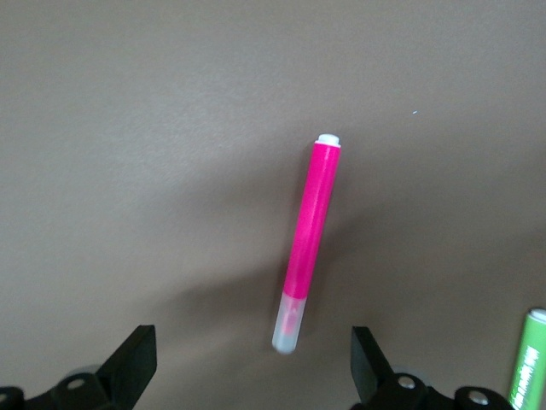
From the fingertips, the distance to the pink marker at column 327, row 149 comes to 4.0 inches.
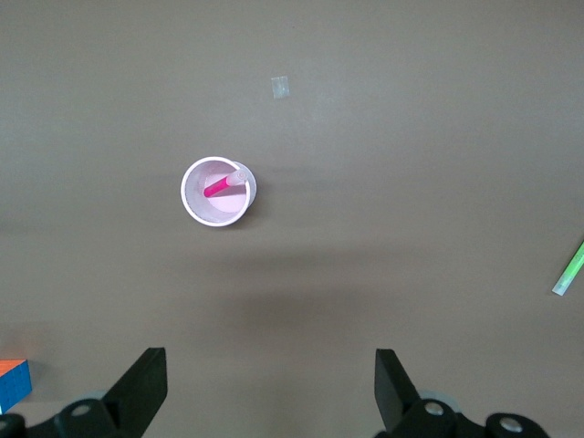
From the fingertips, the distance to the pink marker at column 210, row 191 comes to 15.4 inches.
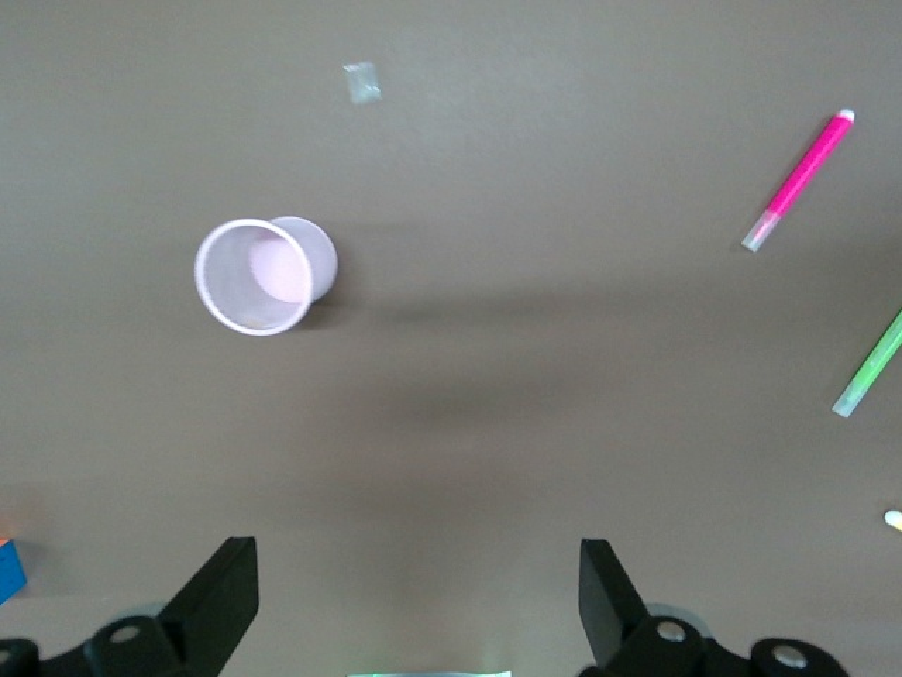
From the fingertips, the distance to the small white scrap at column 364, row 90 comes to 15.9 inches.
